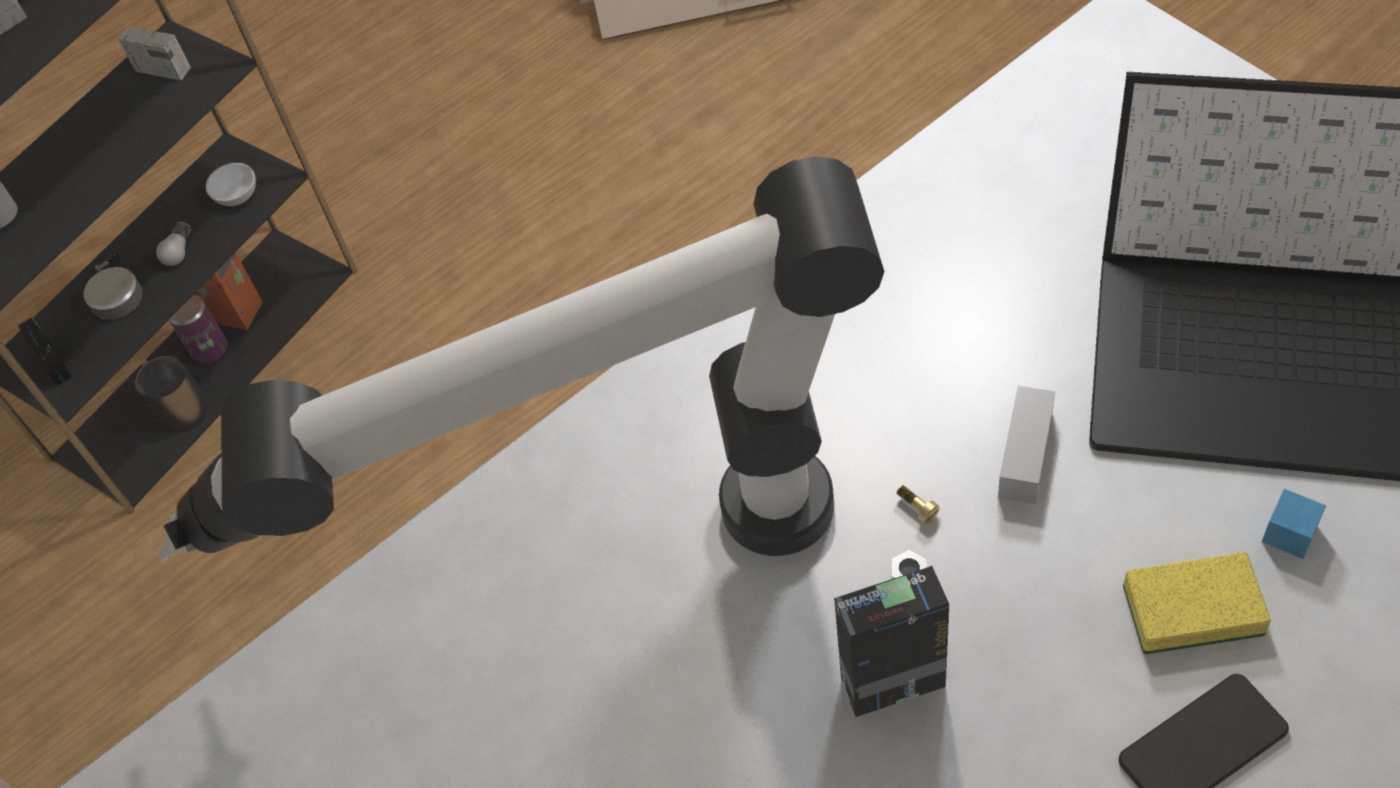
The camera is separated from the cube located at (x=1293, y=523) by 1.50 m.
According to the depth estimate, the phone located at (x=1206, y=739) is 1.43 m from the camera.
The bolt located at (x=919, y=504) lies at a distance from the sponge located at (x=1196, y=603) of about 0.27 m.
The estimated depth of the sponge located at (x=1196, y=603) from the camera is 1.48 m.
